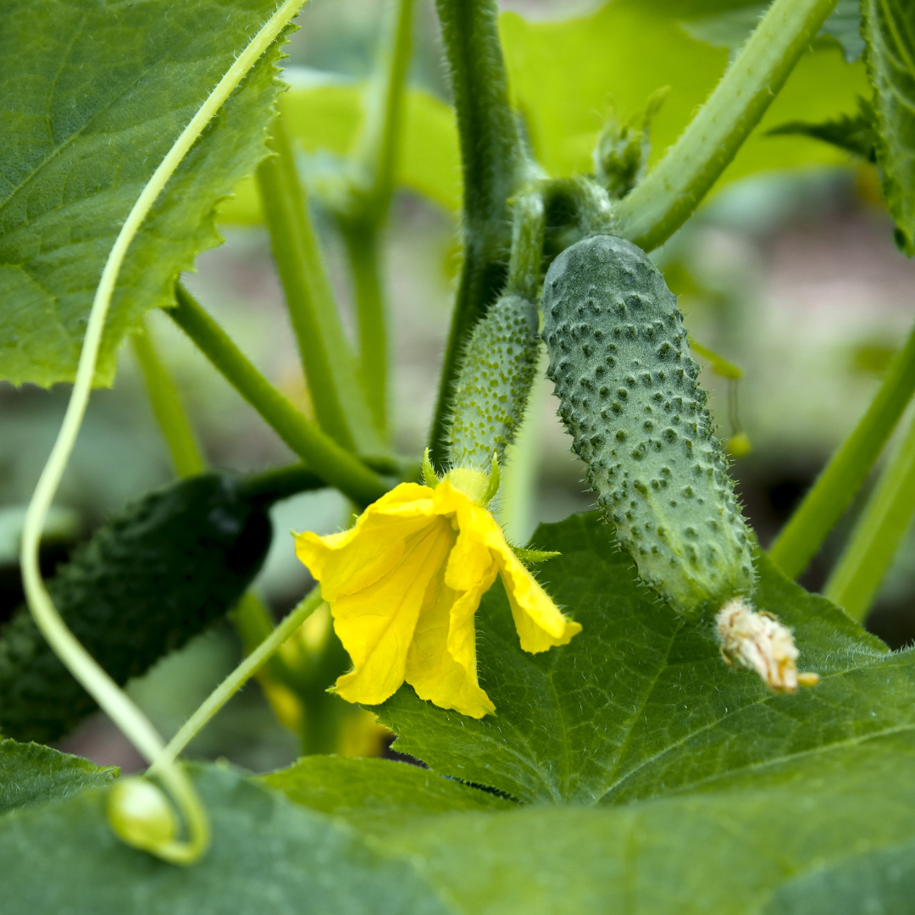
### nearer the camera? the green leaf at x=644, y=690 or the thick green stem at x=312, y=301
The green leaf.

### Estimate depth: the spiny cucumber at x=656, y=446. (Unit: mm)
290 mm.

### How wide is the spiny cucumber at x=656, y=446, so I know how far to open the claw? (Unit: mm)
23 mm.

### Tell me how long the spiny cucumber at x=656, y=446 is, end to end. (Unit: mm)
86 mm.

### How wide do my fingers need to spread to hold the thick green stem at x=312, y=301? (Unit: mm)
11 mm.

